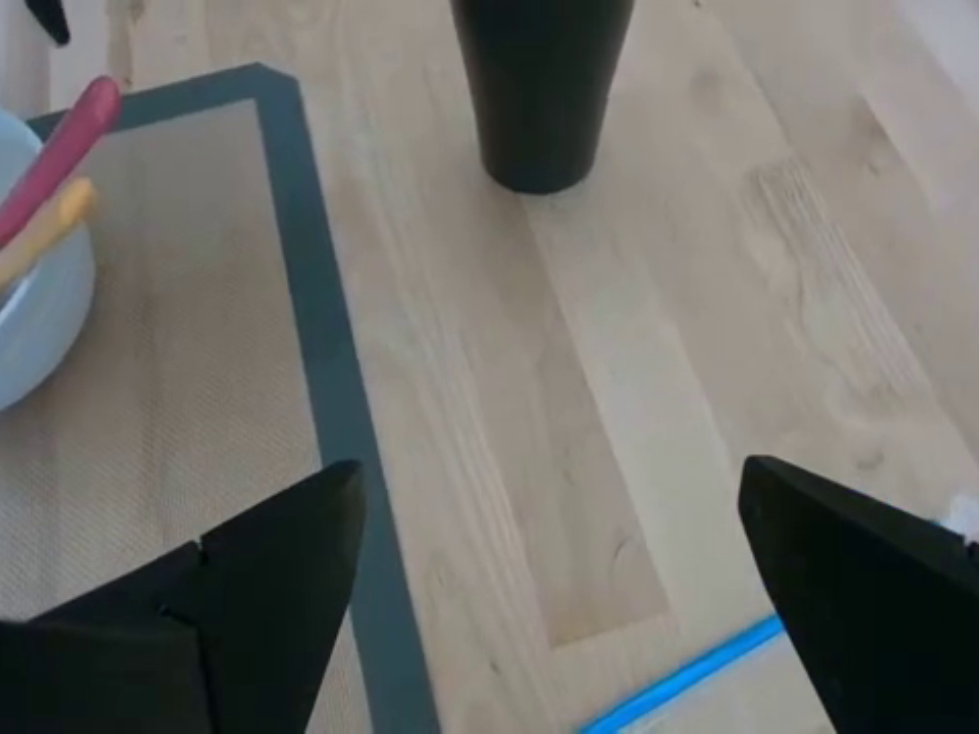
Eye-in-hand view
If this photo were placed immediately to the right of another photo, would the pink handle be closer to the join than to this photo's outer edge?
Yes.
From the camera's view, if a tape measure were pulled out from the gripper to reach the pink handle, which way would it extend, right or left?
Left.
